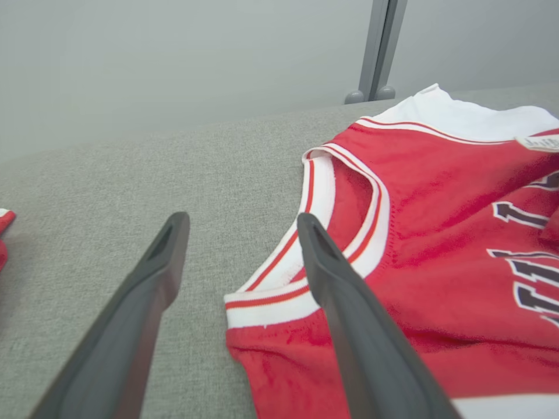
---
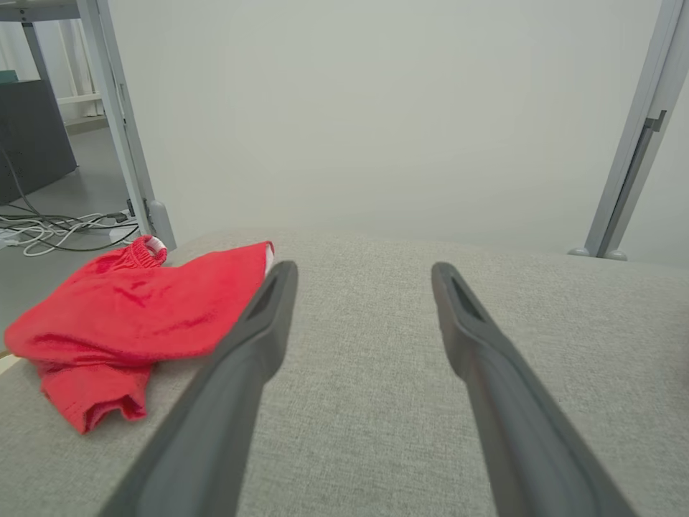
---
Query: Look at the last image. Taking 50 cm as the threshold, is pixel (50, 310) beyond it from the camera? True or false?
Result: False
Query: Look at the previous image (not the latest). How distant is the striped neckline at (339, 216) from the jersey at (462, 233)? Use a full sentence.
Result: Between the jersey at (462, 233) and the striped neckline at (339, 216), the distance is 7.0 cm.
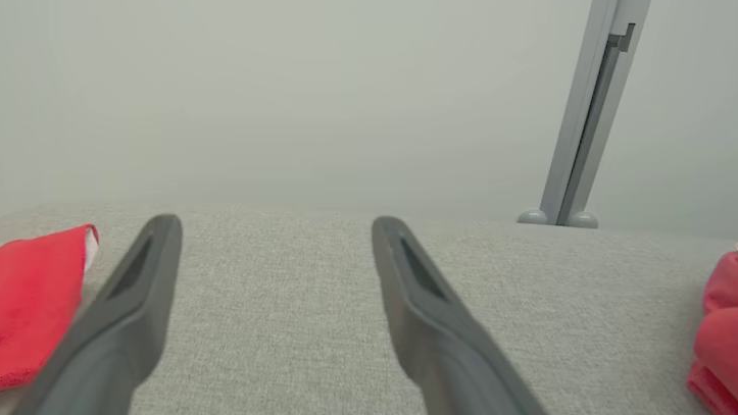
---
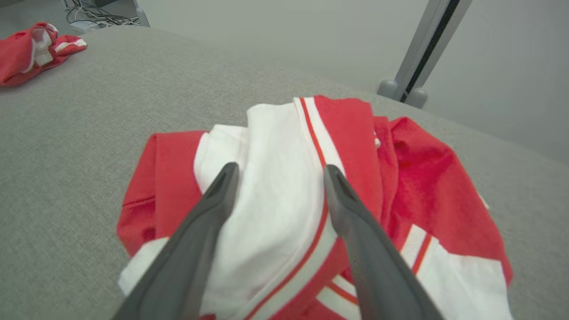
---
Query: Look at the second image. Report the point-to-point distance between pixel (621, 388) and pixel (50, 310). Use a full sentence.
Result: Measured point to point, pixel (621, 388) and pixel (50, 310) are 39.3 cm apart.
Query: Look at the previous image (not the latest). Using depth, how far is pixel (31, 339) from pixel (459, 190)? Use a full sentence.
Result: Taking depth into account, pixel (31, 339) and pixel (459, 190) are 60.3 cm apart.
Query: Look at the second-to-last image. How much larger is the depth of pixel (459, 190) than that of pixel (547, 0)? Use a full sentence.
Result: The distance from the camera to pixel (459, 190) minus the distance to pixel (547, 0) comes out to 11.6 cm.
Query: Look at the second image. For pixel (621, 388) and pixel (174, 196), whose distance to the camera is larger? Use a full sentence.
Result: Looking at pixel (621, 388) and pixel (174, 196), the one further back is pixel (174, 196).
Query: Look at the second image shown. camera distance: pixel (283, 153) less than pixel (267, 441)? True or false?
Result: False
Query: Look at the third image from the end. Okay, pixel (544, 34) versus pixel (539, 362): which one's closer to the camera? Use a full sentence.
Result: Checking pixel (544, 34) against pixel (539, 362), the one with less depth is pixel (539, 362).
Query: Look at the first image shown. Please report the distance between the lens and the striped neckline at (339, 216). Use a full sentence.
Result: The striped neckline at (339, 216) lies at roughly 20.0 cm from the camera.
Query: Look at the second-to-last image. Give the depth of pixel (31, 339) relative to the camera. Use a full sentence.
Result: The distance between the lens and pixel (31, 339) is 23.0 cm.
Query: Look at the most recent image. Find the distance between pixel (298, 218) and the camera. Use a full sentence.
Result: The photo places pixel (298, 218) at a depth of 9.1 cm.
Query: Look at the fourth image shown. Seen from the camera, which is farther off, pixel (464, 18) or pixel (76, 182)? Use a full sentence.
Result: Of pixel (464, 18) and pixel (76, 182), the more remote from the camera is pixel (464, 18).
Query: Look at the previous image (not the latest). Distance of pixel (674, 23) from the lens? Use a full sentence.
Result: The depth at pixel (674, 23) is 64.8 cm.
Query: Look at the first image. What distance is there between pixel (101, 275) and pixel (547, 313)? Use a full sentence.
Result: The Euclidean distance from pixel (101, 275) to pixel (547, 313) measures 24.0 cm.
